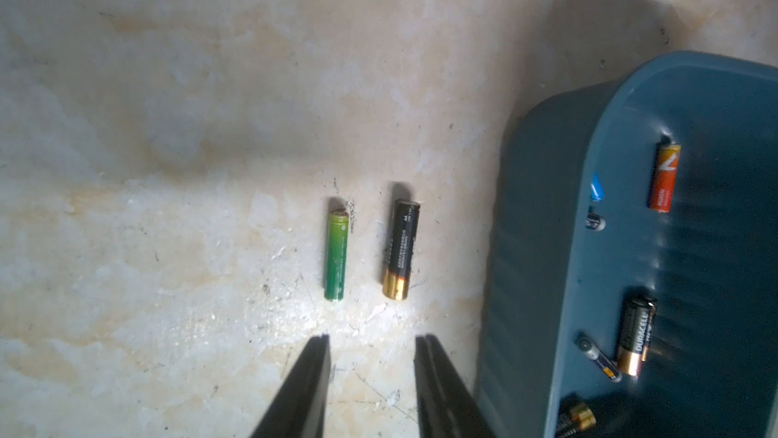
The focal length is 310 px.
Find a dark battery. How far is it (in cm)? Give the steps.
Position in the image: (405, 218)
Opposite edges: (393, 299), (407, 200)
Span in pixels = √((407 - 393)² + (299 - 200)²) = 100 px
Real span ≈ 4.9 cm
Depth = focal length × real span / span in pixels = 310 × 4.9 / 100 = 15.2 cm
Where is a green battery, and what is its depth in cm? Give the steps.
Position in the image: (337, 226)
Opposite edges: (333, 300), (339, 209)
Span in pixels = √((339 - 333)² + (300 - 209)²) = 91 px
Real span ≈ 4.5 cm
Depth = focal length × real span / span in pixels = 310 × 4.5 / 91 = 15.3 cm
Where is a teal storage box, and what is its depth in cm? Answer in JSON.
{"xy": [719, 257], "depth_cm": 19.8}
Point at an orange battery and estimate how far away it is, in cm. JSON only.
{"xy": [670, 151], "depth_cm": 20.5}
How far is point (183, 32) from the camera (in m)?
0.14
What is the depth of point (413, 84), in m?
0.16
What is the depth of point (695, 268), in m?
0.21
